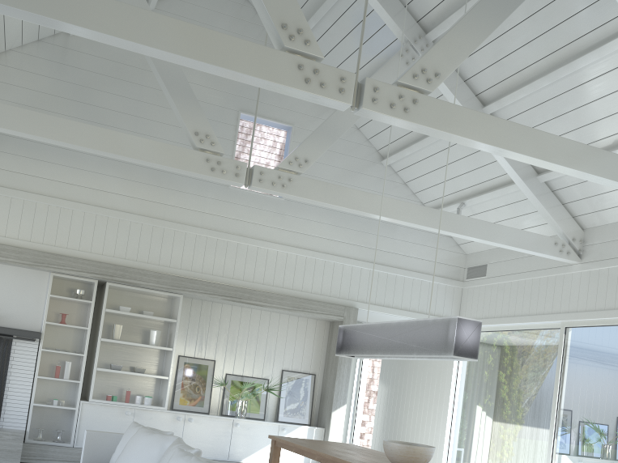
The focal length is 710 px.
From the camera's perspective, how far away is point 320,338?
9755 mm

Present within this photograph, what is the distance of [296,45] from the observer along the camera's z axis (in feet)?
15.3

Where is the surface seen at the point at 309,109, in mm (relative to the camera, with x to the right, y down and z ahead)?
(-5, -1590, 9817)

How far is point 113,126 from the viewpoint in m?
8.79

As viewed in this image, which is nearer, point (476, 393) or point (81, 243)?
point (81, 243)

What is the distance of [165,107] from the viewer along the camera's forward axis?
9073 mm

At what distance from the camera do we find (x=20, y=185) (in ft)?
27.1

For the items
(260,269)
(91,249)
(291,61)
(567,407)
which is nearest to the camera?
(291,61)

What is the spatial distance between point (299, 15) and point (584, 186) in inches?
176

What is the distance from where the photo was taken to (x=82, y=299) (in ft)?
27.7

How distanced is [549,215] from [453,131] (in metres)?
3.66

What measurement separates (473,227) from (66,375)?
16.3 feet

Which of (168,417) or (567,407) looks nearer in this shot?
(567,407)

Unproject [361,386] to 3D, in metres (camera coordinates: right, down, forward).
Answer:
(0.97, 2.83, 12.88)

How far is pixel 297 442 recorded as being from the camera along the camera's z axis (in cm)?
627

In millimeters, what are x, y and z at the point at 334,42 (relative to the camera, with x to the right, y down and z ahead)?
(298, -2258, 9111)

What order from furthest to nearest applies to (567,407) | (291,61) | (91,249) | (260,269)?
1. (260,269)
2. (91,249)
3. (567,407)
4. (291,61)

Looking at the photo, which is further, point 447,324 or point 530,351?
point 530,351

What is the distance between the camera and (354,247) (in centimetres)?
978

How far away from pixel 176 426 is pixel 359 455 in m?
3.50

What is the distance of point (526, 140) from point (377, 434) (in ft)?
24.9

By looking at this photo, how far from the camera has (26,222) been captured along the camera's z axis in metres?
8.22

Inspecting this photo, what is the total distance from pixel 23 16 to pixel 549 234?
6.63 m
